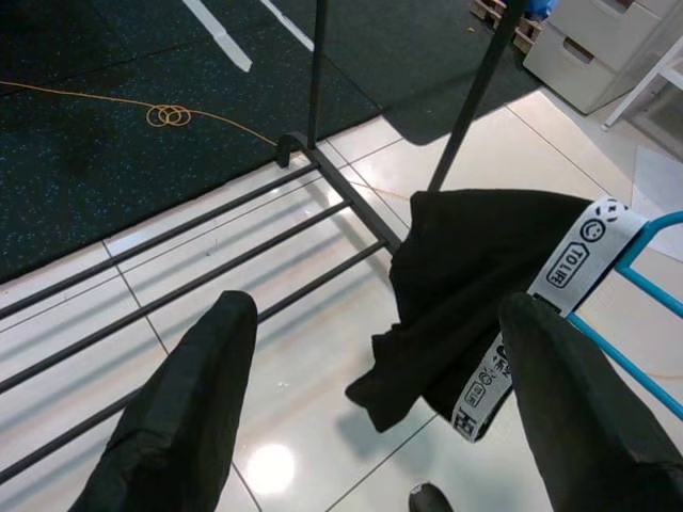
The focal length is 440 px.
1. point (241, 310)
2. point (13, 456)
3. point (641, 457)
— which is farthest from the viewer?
point (13, 456)

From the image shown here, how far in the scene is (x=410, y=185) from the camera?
1.038 metres

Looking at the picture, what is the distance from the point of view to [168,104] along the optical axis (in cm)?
101.6

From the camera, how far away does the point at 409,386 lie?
1.567ft

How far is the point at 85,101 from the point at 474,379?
3.372 feet

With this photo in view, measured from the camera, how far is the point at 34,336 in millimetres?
728

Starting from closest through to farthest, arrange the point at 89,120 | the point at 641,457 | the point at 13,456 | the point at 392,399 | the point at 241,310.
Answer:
the point at 641,457 < the point at 241,310 < the point at 392,399 < the point at 13,456 < the point at 89,120

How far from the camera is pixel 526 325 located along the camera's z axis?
0.092 m

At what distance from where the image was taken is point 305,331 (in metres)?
0.806

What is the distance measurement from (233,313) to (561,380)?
64mm

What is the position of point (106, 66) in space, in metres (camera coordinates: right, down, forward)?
(-0.585, -0.457, 1.041)

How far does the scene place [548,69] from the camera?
4.373 ft

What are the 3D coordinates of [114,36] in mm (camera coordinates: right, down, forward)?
(-592, -556, 1093)

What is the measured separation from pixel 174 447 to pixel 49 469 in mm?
754

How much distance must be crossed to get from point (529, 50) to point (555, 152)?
0.406 m

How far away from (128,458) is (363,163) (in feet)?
3.333

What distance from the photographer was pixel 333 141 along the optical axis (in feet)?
3.509

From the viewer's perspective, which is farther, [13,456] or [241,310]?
[13,456]

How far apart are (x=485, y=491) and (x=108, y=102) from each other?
1112mm

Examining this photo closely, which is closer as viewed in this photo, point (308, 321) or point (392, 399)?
point (392, 399)

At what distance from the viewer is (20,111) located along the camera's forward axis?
0.937m

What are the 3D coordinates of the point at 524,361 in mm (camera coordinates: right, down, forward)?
(37, 22, 91)
